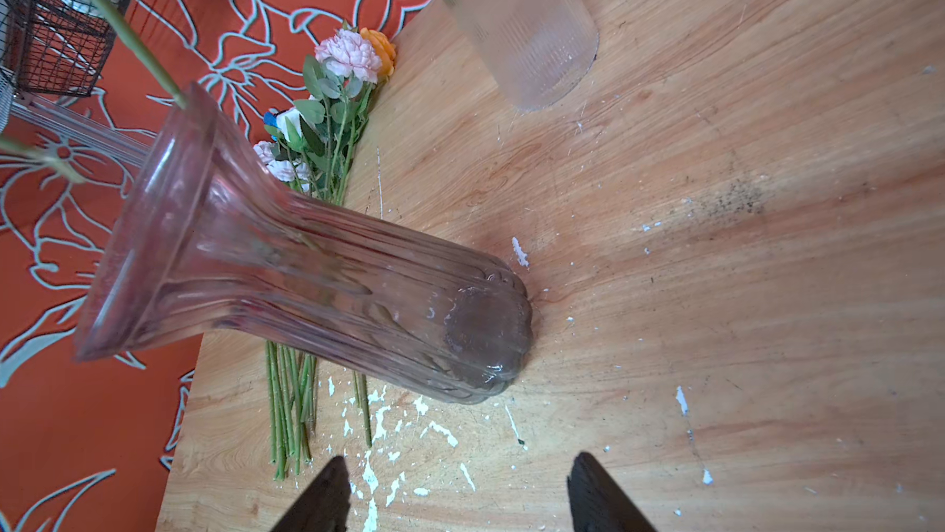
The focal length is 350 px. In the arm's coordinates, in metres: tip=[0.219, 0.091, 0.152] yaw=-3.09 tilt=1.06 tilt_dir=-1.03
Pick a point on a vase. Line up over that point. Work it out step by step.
Vase: pixel (226, 252)
Going straight down, the gripper lands at: (624, 451)
Gap right in the picture ≈ -0.054 m
Gap up in the picture ≈ 0.059 m
Picture right, in the arm's axes = (cos(yaw), sin(yaw)) = (cos(-3.09), sin(-3.09)) = (-0.999, -0.052)
Picture up, in the arm's axes = (-sin(yaw), cos(yaw)) = (0.052, -0.999)
Move = gap right · picture right + gap up · picture up = -0.054 · (-0.999, -0.052) + 0.059 · (0.052, -0.999) = (0.057, -0.056) m
New position = tip + move = (0.219, 0.091) + (0.057, -0.056) = (0.276, 0.035) m
Length of the move = √(0.057² + (-0.056)²) = 0.080 m
Lined up before moving (within 0.02 m)? 0.080 ≥ 0.02, so no
